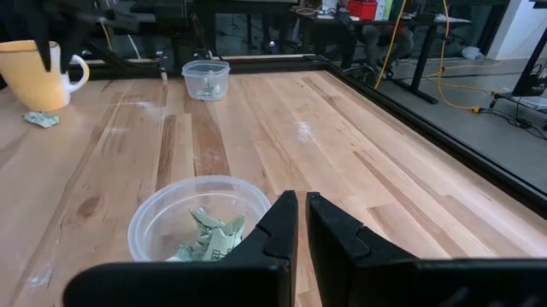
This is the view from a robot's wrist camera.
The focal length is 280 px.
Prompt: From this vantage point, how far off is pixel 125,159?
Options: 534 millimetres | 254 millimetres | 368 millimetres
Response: 368 millimetres

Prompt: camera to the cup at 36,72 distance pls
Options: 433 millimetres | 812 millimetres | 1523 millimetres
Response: 433 millimetres

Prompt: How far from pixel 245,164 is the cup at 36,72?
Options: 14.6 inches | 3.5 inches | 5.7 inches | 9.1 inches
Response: 14.6 inches

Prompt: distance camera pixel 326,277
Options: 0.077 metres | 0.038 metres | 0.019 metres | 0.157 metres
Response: 0.077 metres

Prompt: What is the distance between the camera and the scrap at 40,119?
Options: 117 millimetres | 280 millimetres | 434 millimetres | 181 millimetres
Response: 434 millimetres

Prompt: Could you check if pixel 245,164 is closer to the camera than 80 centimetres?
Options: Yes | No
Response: Yes

